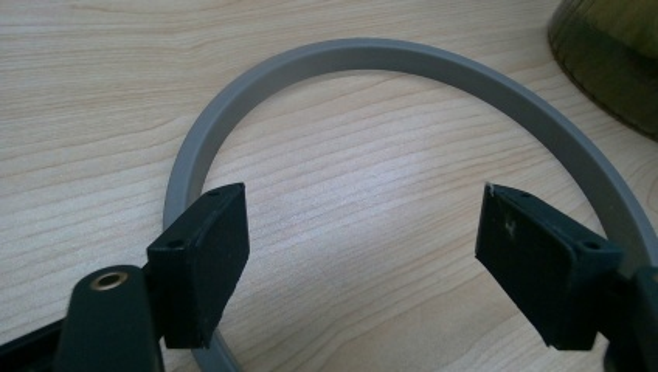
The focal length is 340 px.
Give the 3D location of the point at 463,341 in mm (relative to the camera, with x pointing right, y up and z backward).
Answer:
(51, -59, -126)

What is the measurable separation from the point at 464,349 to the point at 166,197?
0.12m

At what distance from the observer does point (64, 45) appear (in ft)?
0.56

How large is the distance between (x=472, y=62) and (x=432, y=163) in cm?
7.6

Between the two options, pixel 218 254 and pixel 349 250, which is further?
pixel 349 250

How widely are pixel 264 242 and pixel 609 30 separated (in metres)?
0.24

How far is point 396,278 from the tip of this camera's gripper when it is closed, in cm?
4.1

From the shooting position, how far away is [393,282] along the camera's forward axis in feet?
0.44

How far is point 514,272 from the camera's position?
8.3 centimetres

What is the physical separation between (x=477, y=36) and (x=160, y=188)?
0.23 meters

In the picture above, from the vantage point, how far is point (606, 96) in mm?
215

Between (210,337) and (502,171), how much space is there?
161 mm

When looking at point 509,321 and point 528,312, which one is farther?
point 509,321

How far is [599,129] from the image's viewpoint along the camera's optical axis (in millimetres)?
208

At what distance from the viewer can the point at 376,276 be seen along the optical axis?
5.27 inches

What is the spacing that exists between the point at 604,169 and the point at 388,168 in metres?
0.11

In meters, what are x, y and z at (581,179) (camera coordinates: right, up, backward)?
(0.134, 0.004, -0.177)

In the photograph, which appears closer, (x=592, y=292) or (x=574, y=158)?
(x=592, y=292)

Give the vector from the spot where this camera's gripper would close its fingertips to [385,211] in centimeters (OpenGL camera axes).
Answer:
(1.5, -0.4, -3.8)

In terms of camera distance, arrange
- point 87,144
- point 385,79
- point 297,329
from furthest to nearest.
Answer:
point 385,79
point 87,144
point 297,329

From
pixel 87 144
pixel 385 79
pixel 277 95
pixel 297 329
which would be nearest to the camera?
pixel 297 329

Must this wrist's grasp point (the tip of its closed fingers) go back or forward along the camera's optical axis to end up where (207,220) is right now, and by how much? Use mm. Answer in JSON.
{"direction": "back", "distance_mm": 39}

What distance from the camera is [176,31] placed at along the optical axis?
0.19 m

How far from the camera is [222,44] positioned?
19.1 cm

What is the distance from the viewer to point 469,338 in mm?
127

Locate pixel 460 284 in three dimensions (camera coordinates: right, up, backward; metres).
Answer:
(0.054, -0.040, -0.138)

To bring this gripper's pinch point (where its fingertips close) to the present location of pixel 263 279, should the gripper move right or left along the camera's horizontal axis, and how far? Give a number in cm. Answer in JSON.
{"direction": "left", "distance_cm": 3.5}
